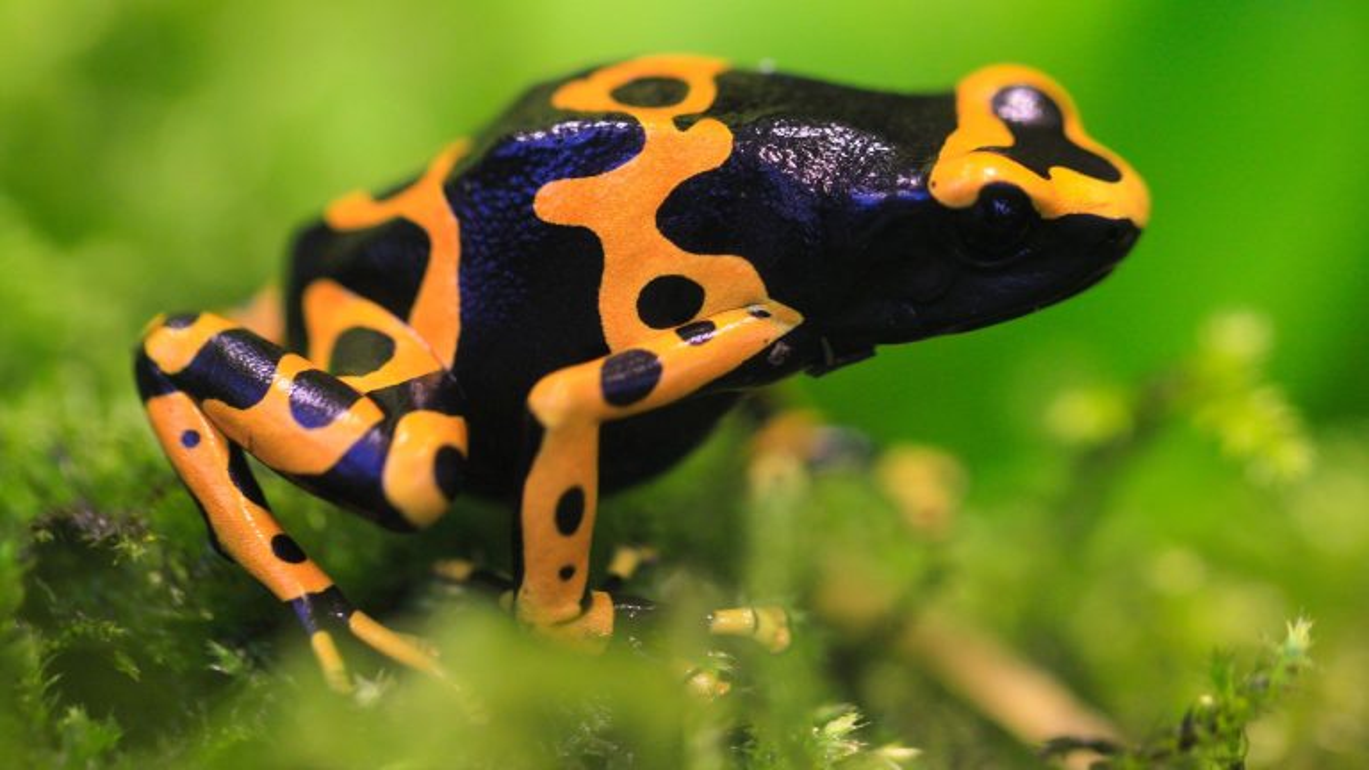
depth to the frog near [612, 305] ... 7 centimetres
longest extent of the frog near [612, 305] ... 4 centimetres
